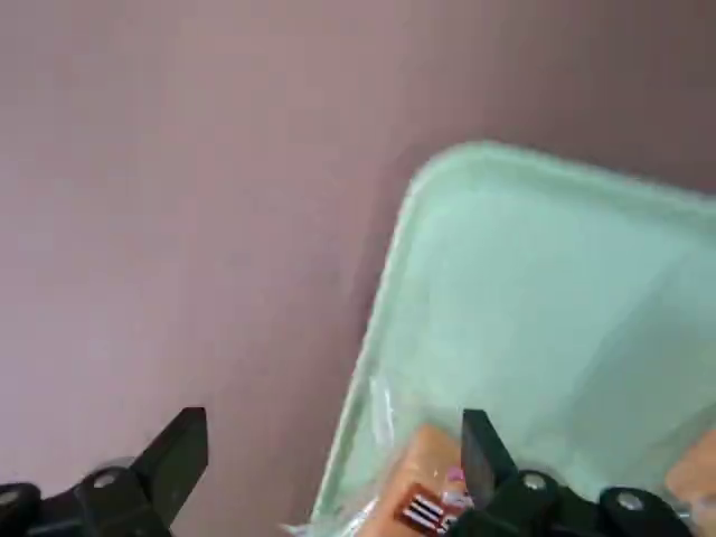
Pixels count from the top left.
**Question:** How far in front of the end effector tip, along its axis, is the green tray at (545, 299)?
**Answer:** 2.3 inches

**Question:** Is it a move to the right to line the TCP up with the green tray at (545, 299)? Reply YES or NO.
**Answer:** YES

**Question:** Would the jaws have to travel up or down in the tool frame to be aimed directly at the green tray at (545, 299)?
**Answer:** up

